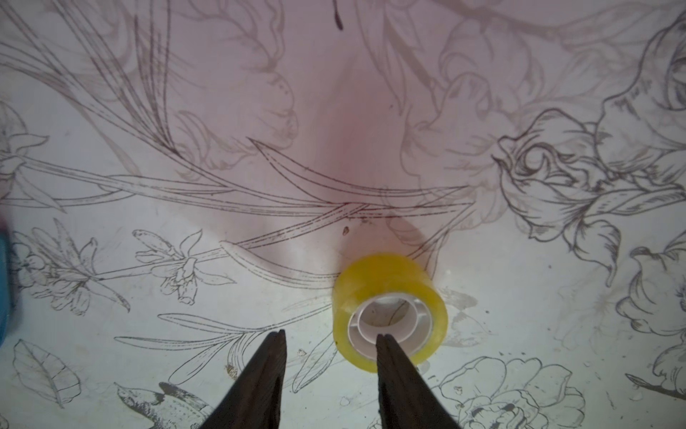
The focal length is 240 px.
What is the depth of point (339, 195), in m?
0.098
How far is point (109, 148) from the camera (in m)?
0.090
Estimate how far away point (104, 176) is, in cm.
9.4
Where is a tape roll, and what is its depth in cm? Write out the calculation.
Location: (370, 301)
Opposite edges: (333, 320), (442, 300)
Apparent span = √((442 − 333)² + (320 − 300)²) = 111 px
Actual span ≈ 4.4 cm
Depth = focal length × actual span ÷ apparent span = 240 × 4.4 ÷ 111 = 9.5 cm
